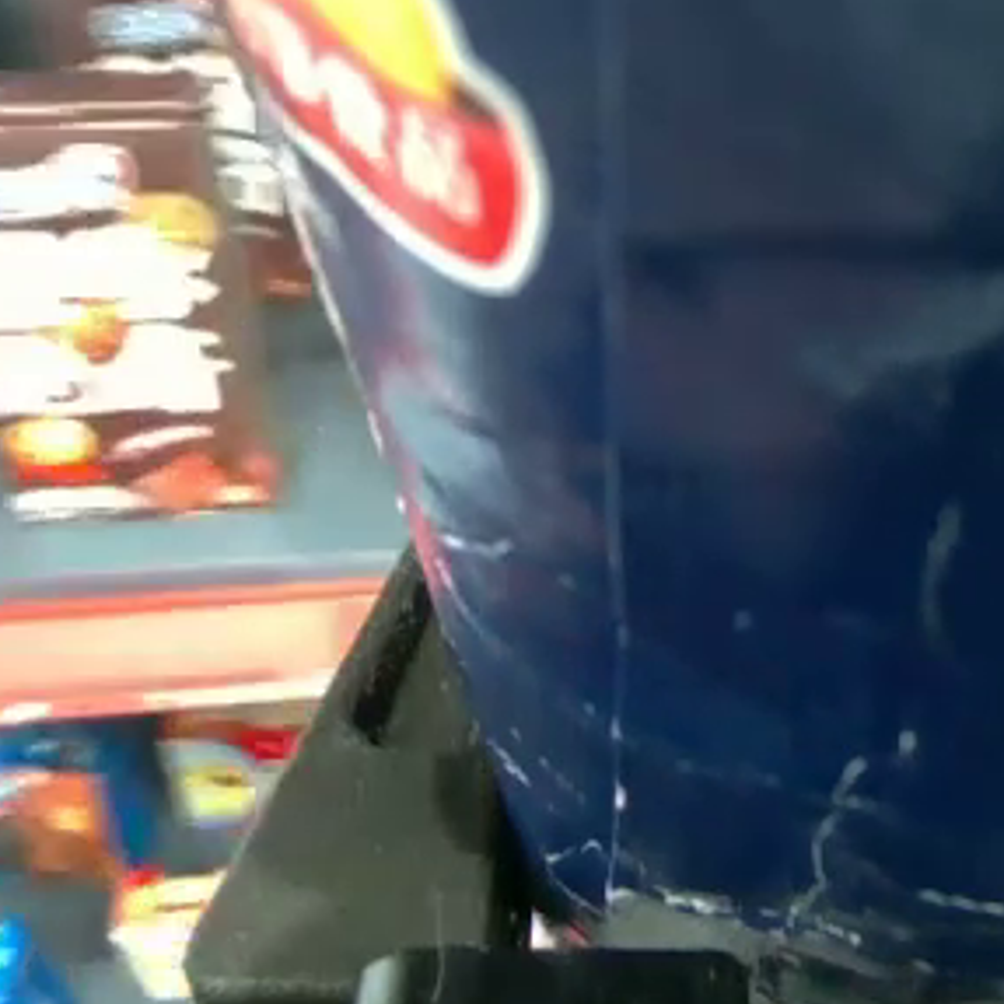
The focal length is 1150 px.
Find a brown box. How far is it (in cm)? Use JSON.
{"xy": [50, 173], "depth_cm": 32.3}
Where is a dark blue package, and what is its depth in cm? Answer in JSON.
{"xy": [26, 799], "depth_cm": 68.6}
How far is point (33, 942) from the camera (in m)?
0.616
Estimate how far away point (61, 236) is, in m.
0.334
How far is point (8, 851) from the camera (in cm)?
70.1
